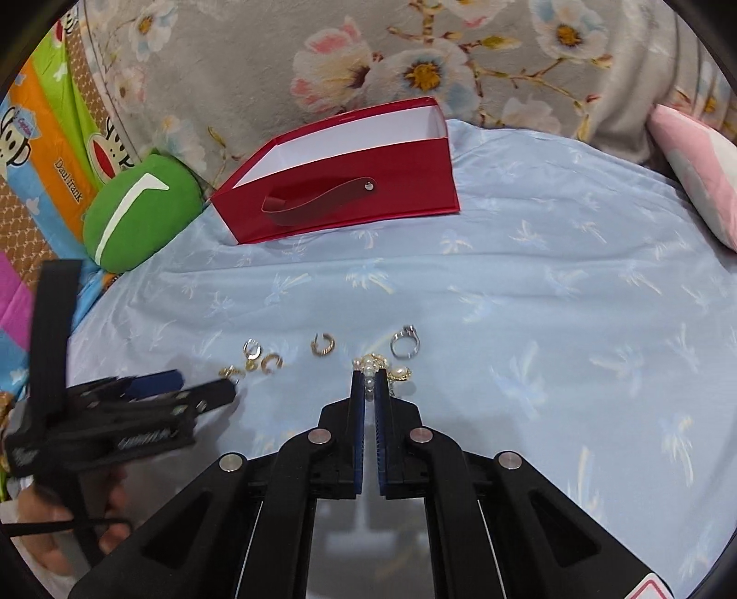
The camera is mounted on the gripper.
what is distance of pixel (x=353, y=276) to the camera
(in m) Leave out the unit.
0.264
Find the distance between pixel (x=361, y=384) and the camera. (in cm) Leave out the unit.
11.6
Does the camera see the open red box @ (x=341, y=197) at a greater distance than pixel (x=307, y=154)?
no
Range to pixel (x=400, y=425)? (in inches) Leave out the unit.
3.4
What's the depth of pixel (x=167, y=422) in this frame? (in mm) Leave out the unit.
104
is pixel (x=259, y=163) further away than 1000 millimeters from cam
no
